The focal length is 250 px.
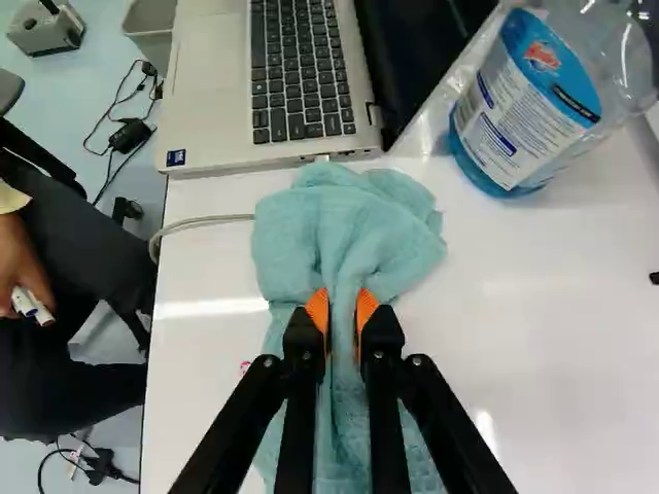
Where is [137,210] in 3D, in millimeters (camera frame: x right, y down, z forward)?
(-877, -203, 1065)

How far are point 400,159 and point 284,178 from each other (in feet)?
0.388

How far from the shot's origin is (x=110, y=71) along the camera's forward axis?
1.347 m

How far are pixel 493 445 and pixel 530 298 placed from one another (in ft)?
0.393

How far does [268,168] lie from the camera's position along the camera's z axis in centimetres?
24.6

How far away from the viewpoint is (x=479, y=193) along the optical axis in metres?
0.239

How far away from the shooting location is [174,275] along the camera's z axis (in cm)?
21.9

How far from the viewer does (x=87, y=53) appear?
139.9 centimetres

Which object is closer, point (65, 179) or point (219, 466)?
point (219, 466)

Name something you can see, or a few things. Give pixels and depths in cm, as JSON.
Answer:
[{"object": "counter", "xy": [556, 341], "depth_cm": 20.1}]

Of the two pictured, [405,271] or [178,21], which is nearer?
[405,271]

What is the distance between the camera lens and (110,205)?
43.89 inches

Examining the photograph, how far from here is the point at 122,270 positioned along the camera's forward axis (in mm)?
459

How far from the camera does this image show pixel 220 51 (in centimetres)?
27.6

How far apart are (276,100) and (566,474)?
0.410m

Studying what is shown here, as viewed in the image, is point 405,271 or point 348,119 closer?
point 405,271

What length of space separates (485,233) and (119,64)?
2.094m

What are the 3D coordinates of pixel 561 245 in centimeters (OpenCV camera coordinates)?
(20.6, -1.1, 22.4)
